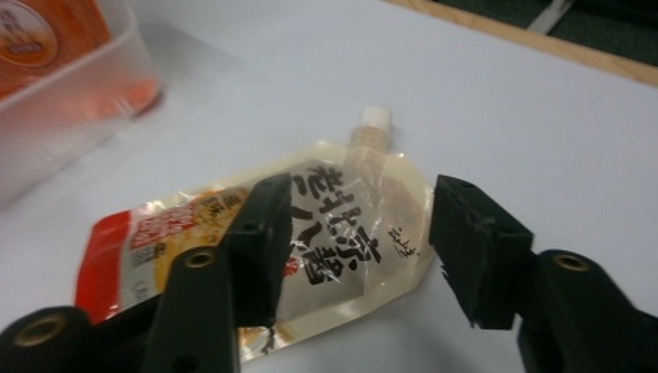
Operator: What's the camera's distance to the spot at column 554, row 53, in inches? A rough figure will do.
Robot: It's about 9 in away.
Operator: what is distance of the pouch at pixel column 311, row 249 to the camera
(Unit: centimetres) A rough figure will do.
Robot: Close to 15 cm.
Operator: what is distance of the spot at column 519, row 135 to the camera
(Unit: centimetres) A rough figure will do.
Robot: Roughly 19 cm.
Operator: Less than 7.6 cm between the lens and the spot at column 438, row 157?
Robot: No.
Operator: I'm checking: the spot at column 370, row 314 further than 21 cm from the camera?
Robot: No.
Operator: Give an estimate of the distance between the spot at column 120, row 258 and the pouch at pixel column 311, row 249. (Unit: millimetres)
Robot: Approximately 84 mm.
